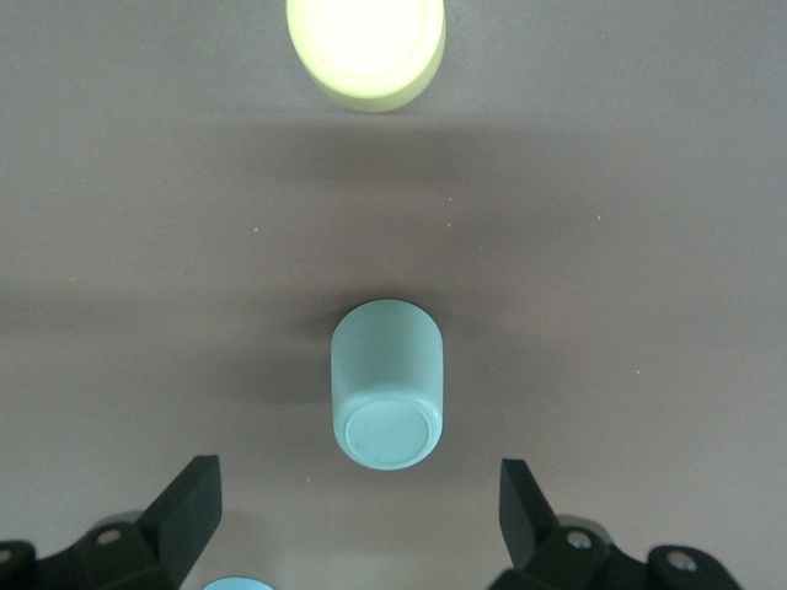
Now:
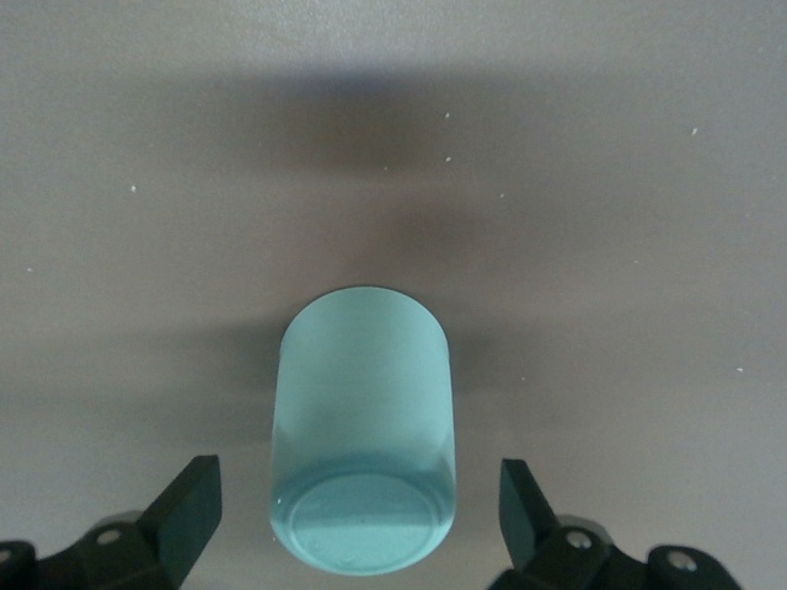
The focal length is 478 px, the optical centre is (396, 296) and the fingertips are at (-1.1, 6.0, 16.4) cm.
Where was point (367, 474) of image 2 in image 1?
[393, 400]
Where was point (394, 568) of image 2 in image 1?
[404, 464]
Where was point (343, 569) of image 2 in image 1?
[374, 464]
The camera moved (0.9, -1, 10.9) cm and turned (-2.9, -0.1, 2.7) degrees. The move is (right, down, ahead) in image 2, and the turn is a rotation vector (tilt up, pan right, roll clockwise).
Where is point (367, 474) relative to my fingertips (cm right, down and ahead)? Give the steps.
In image 1: (393, 400)
Lens distortion: small
With the camera's turn undone = (393, 400) rotated by (2.9, 0.1, -2.7) degrees = (398, 375)
Disparity in y = 375 - 474 = -99 px
Pixels from centre = 375 - 296 = 79 px
Depth = (focal length × move down - pixels from centre × move ahead) / disparity = (478 × (-1) - 79 × 10.9) / (-99) = (-478 - 861.1) / (-99) = -1339.1 / (-99) = 13.5 cm
Right of the camera = (x - centre x) × depth / focal length = (367 - 396) × 13.5 / 478 = -0.8 cm
Down from the camera = (y - centre y) × depth / focal length = (474 - 296) × 13.5 / 478 = 5.0 cm
Offset = (right, down, depth) - fingertips = (-0.8, 5.0, 13.5) - (-1.1, 6.0, 16.4) = (0.3, -1.0, -2.9) cm
Between the fingers? maybe
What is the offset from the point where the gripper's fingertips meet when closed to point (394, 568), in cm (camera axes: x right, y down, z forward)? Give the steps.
In image 1: (404, 464)
Lens distortion: small
With the camera's turn undone = (404, 464) rotated by (2.9, 0.1, -2.7) degrees = (412, 437)
Disparity in y = 437 - 568 = -131 px
Pixels from centre = 437 - 296 = 141 px
Depth = (focal length × move down - pixels from centre × move ahead) / disparity = (478 × (-1) - 141 × 10.9) / (-131) = (-478 - 1536.9) / (-131) = -2014.9 / (-131) = 15.4 cm
Right of the camera = (x - centre x) × depth / focal length = (394 - 396) × 15.4 / 478 = -0.1 cm
Down from the camera = (y - centre y) × depth / focal length = (568 - 296) × 15.4 / 478 = 8.8 cm
Offset = (right, down, depth) - fingertips = (-0.1, 8.8, 15.4) - (-1.1, 6.0, 16.4) = (1.0, 2.8, -1.0) cm
Between the fingers? no
